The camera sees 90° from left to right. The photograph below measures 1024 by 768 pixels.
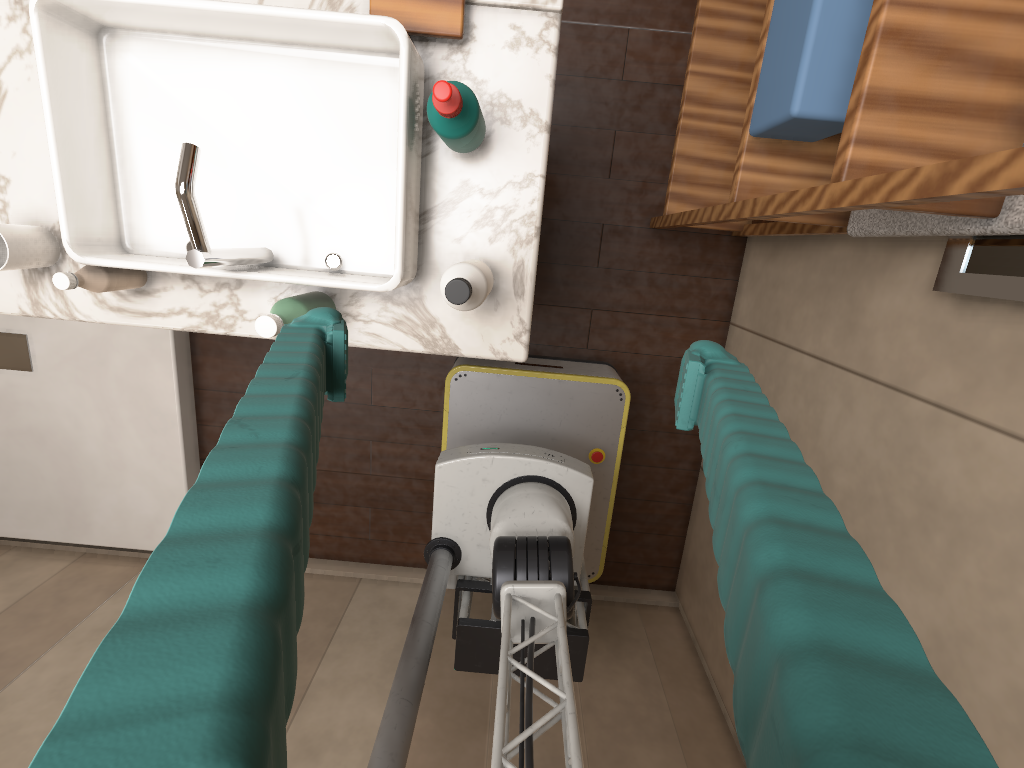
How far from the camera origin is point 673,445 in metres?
1.74

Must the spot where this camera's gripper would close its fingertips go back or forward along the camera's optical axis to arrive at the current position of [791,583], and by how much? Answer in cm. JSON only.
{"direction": "back", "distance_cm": 21.3}

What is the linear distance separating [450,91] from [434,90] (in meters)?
0.02

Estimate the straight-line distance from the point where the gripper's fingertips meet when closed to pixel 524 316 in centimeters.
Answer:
54.2

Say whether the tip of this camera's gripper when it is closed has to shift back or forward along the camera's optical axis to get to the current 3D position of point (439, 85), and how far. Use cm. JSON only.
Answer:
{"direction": "forward", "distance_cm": 26.4}

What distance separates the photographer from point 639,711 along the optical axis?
141.1 centimetres

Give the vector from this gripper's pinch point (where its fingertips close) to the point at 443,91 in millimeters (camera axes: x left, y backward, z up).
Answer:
(78, -266, 313)

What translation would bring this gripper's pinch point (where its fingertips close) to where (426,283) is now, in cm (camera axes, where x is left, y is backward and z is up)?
(14.0, -52.2, 15.0)

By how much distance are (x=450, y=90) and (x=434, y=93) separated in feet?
0.06

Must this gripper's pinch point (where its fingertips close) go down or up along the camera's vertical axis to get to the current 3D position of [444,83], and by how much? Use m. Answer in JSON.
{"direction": "up", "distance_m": 0.321}

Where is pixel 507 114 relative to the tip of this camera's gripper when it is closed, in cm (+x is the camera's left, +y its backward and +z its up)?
(0.8, -45.3, 38.6)

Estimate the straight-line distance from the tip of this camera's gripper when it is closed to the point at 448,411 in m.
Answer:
1.15

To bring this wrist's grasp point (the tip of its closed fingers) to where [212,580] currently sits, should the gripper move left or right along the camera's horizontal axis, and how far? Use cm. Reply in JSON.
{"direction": "left", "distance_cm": 4.7}

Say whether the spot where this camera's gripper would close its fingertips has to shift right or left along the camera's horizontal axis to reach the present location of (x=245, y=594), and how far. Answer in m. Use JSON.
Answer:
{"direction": "left", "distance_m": 0.041}

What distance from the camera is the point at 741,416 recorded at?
0.18 meters

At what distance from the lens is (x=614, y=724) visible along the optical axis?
1366 mm

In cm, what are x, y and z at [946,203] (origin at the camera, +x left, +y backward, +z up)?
(-55.5, -65.3, 23.1)

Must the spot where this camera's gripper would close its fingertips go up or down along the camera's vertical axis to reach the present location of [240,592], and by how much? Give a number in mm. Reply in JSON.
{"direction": "down", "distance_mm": 44}

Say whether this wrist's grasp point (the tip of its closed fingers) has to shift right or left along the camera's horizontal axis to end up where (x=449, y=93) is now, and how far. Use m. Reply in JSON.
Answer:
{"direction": "left", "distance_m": 0.071}

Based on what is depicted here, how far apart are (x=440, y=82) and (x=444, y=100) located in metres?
0.02
